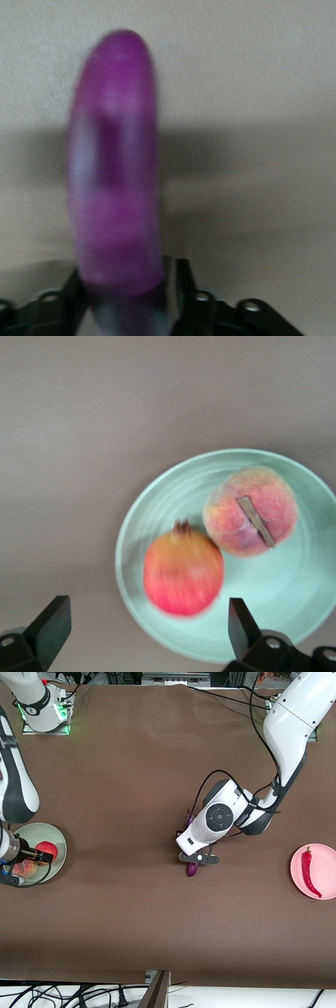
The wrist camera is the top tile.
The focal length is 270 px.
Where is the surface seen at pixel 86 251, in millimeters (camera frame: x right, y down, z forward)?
(-36, 37, 116)

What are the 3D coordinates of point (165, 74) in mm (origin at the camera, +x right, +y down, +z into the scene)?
(-1, -47, 138)

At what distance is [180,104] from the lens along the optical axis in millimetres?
143

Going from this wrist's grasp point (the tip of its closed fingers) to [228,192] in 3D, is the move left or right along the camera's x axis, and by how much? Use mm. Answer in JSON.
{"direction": "right", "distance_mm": 55}

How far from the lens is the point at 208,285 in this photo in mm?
170

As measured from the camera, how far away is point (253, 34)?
142 mm

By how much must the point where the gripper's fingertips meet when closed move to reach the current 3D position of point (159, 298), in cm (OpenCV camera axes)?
(1.6, 0.1, -2.7)

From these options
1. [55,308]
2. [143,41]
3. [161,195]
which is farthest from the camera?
[161,195]

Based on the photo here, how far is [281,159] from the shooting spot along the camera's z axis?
0.161 m

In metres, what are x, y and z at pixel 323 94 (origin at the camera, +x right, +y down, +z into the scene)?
(0.088, -0.041, 0.158)

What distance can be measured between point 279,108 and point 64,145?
0.118m

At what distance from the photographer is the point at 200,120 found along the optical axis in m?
0.147

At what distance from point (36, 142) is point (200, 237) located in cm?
10.5

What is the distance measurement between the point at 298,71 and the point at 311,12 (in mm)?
29

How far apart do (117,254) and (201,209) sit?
60 mm

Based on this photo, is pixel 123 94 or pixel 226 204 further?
pixel 226 204

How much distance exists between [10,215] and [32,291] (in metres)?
0.047

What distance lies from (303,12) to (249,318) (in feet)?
0.489

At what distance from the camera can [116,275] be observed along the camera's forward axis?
0.392 feet

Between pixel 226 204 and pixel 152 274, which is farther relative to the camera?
pixel 226 204

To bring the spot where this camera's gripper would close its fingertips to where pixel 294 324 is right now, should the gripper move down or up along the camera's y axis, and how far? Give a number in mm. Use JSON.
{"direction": "down", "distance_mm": 44}

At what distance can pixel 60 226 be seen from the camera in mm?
142

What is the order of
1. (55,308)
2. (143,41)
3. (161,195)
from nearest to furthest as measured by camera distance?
1. (55,308)
2. (143,41)
3. (161,195)

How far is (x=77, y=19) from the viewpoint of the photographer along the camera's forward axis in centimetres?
12.5

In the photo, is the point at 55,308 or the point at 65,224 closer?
the point at 55,308

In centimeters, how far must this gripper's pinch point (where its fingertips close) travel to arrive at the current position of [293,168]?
11.4

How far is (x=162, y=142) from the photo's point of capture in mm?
145
